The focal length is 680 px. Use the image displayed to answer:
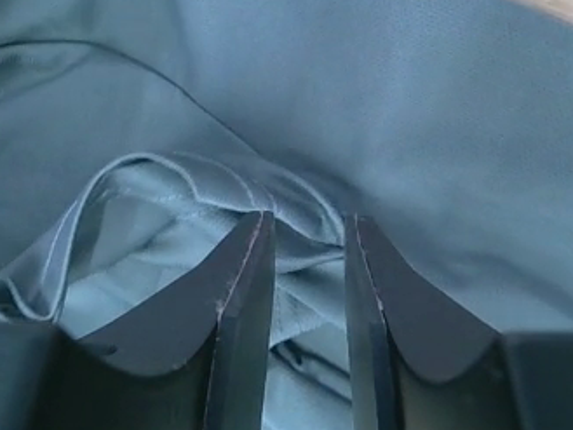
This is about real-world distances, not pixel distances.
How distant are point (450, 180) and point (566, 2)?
0.210 ft

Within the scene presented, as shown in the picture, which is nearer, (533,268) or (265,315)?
(265,315)

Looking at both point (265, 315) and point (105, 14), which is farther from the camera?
point (105, 14)

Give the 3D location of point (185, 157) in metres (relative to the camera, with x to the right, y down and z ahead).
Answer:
(-0.033, -0.019, 0.227)

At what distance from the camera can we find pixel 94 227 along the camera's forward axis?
226 millimetres

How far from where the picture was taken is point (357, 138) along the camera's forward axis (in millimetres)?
227

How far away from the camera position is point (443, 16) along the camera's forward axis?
206mm

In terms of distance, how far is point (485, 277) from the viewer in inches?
8.56

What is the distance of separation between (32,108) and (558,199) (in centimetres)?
19.4

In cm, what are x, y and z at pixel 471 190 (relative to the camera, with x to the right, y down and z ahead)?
(5.8, -0.8, 21.4)

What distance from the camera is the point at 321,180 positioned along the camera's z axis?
234 mm

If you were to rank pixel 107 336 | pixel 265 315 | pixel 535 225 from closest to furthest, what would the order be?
pixel 107 336
pixel 265 315
pixel 535 225

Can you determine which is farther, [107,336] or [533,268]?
[533,268]

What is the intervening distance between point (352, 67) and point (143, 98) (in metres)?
0.08

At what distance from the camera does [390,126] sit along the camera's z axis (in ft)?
0.72

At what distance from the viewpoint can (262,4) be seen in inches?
9.12

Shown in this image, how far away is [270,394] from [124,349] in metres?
0.18

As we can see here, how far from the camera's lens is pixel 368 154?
0.23m

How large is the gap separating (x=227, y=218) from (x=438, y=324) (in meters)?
0.15

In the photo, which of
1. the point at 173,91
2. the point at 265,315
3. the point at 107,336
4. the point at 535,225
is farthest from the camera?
the point at 173,91

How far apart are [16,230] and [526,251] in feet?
0.59

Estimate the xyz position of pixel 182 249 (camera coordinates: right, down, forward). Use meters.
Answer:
(-0.036, 0.012, 0.241)

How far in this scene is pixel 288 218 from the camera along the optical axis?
0.22 m
